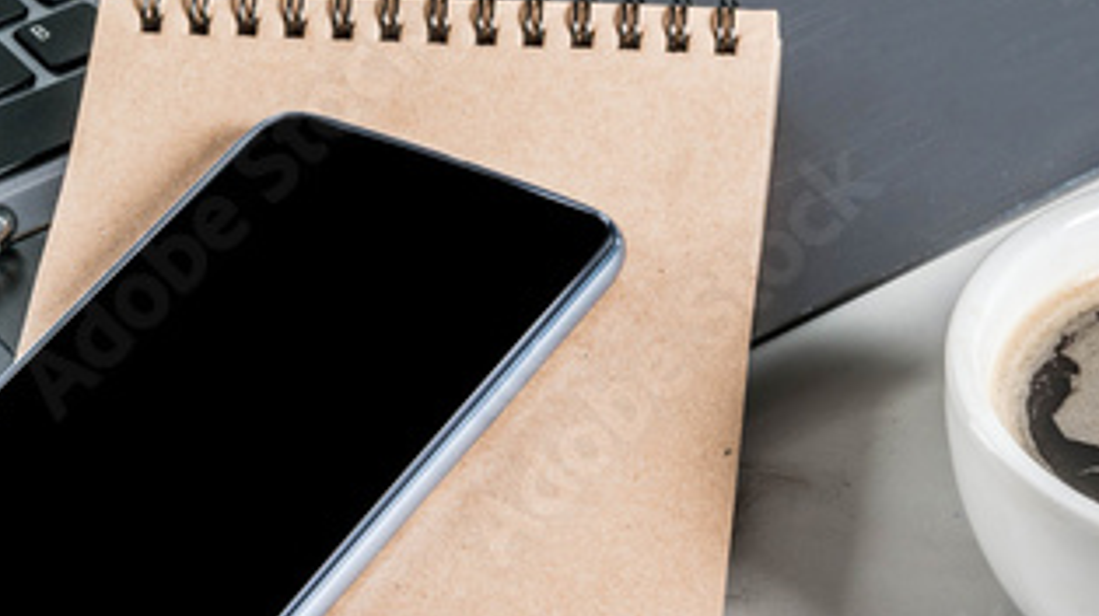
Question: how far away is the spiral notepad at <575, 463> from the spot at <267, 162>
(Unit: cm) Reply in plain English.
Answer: roughly 8.9 cm

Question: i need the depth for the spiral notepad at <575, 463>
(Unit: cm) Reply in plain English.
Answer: Estimated at 56.3 cm.

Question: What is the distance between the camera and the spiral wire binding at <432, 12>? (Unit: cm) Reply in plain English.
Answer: The camera is 63.1 cm from the spiral wire binding at <432, 12>.

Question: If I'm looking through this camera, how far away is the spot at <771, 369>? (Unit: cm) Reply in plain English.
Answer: The depth is 60.6 cm.

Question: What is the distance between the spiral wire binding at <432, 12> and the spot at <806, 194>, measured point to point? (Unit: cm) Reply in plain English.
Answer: That's roughly 8.1 cm.

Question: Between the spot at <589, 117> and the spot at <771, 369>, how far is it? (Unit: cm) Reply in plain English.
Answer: Around 5.9 cm.

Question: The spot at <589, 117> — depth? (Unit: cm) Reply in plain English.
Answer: 61.5 cm.

